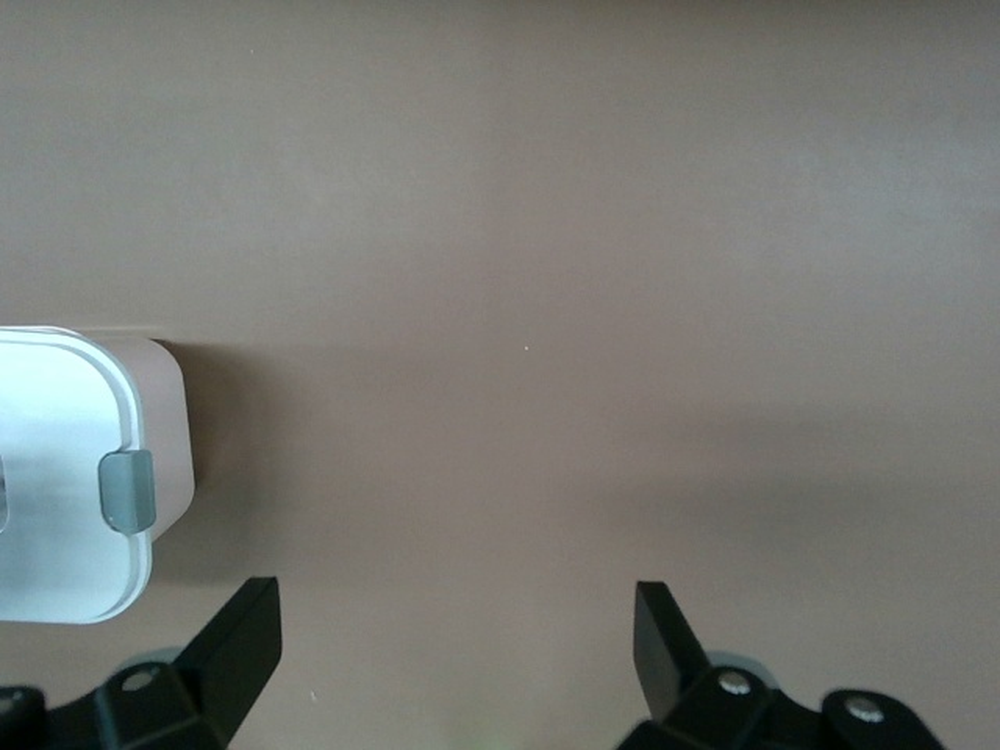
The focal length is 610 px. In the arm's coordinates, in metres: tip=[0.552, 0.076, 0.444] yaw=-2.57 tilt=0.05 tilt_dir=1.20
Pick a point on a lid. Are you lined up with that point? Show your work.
Lid: at (78, 508)
Where the gripper would land: (505, 373)
Gap right in the picture ≈ -0.333 m
Gap up in the picture ≈ -0.082 m
Picture right, in the arm's axes = (cos(yaw), sin(yaw)) = (cos(-2.57), sin(-2.57)) = (-0.841, -0.541)
Picture up, in the arm's axes = (-sin(yaw), cos(yaw)) = (0.541, -0.841)
Move = gap right * picture right + gap up * picture up = -0.333 * (-0.841, -0.541) + (-0.082) * (0.541, -0.841) = (0.236, 0.249) m
Goal = tip + move = (0.552, 0.076) + (0.236, 0.249) = (0.788, 0.325) m
Length of the move = sqrt(0.236^2 + 0.249^2) = 0.343 m
Lined up (within 0.02 m)? 0.343 >= 0.02, so no
